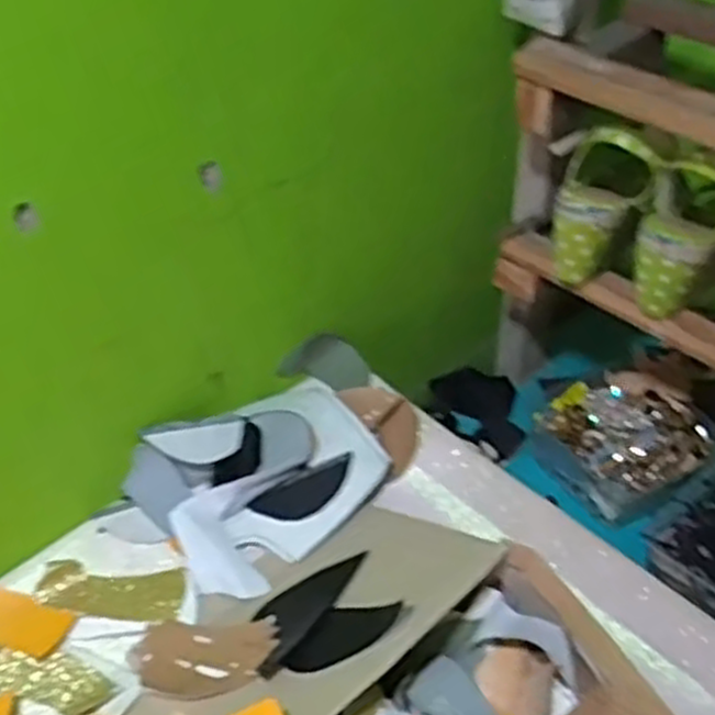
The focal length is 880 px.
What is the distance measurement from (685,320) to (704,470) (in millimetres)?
206

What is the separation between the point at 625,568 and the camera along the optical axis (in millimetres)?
719

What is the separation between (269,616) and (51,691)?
17.7 centimetres

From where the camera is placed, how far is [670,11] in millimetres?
836

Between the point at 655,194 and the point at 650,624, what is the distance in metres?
0.366

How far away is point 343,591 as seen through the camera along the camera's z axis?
2.173 feet

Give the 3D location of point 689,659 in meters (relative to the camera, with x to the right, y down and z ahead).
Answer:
(0.250, 0.228, 0.666)

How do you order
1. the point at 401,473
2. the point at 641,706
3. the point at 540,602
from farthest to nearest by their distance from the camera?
1. the point at 401,473
2. the point at 540,602
3. the point at 641,706

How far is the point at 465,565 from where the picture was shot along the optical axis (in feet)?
2.022

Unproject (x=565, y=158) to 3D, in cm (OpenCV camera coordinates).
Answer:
(19.4, -18.5, 82.9)

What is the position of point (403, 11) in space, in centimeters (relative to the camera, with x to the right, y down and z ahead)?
(4.3, -32.7, 83.7)

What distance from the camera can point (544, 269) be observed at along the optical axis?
0.880 meters

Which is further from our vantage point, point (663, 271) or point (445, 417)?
point (445, 417)

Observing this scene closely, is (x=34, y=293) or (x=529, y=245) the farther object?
(x=529, y=245)

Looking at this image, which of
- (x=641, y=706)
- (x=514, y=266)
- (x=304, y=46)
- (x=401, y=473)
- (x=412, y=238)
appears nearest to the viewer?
(x=641, y=706)

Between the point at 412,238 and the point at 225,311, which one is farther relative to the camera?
the point at 412,238

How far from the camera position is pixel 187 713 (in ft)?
1.968

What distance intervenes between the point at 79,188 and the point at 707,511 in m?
0.657

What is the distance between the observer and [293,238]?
0.824 metres

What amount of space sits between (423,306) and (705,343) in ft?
1.267

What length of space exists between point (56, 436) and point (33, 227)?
0.186 metres

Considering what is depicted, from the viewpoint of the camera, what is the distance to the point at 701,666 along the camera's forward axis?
661 mm

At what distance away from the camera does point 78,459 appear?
0.736 metres
